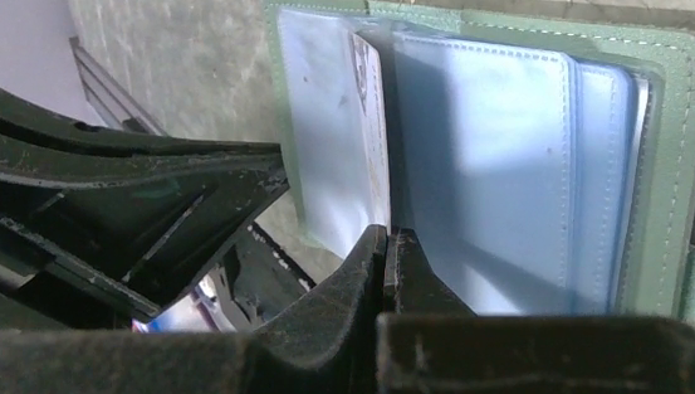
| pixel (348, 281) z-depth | 10.6 centimetres |
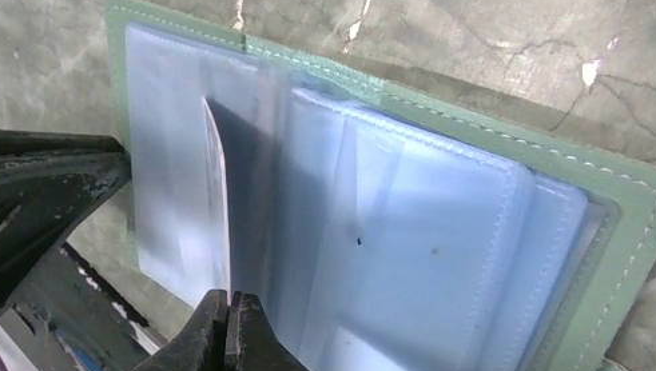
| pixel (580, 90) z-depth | 11.0 centimetres |
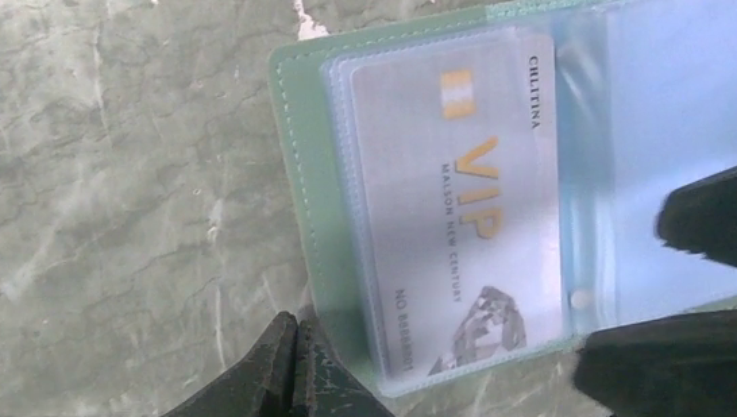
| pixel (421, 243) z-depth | 15.3 centimetres |
